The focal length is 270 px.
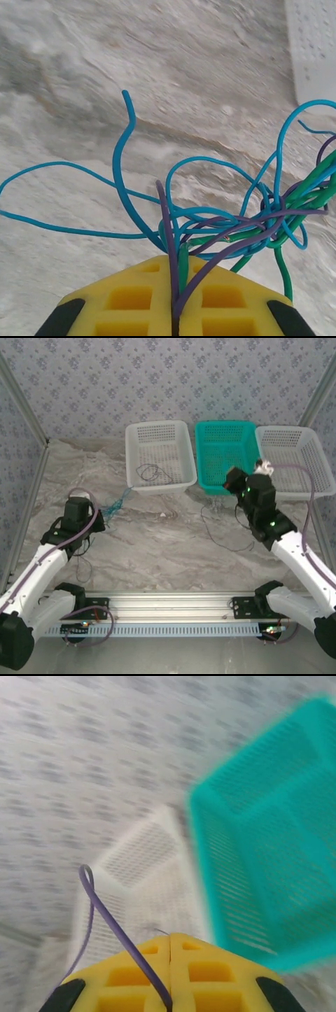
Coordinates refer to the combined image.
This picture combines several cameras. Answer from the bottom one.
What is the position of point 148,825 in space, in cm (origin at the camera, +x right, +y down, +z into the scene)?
(-4.1, -3.8, 56.1)

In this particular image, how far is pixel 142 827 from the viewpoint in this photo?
56.4 centimetres

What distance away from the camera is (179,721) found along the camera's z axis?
46.3 cm

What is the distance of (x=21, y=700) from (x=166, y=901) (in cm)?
42.5

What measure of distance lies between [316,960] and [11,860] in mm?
664

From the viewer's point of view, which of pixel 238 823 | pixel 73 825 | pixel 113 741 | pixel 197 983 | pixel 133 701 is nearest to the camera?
pixel 197 983

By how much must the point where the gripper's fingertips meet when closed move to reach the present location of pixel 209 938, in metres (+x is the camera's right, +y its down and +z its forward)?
(0.046, 0.071, 0.214)

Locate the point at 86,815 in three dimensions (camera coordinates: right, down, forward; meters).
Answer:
(-0.173, -0.060, 0.580)

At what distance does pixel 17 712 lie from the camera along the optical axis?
0.436 m

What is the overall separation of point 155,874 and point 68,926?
347 mm

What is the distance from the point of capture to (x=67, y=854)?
65.2 centimetres

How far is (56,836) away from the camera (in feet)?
2.008

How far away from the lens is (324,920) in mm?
329

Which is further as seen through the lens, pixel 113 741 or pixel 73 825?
pixel 73 825

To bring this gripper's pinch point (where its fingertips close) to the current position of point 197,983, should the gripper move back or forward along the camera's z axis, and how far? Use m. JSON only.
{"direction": "back", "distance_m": 0.032}

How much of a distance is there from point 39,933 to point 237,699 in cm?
86.7

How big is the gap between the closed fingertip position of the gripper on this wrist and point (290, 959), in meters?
0.188

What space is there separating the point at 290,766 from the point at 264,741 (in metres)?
0.065

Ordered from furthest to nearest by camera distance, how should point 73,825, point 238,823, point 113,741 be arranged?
point 73,825 > point 238,823 > point 113,741

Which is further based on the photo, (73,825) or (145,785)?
(73,825)

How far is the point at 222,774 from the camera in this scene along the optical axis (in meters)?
0.484

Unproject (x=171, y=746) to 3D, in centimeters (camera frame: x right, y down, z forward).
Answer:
(0.7, -17.5, 49.0)

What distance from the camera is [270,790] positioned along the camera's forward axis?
492mm

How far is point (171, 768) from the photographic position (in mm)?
518

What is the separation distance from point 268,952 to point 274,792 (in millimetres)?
285

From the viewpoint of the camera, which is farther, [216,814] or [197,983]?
[216,814]

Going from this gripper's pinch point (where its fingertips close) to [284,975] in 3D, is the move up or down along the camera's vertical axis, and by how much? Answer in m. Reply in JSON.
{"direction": "down", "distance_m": 0.123}
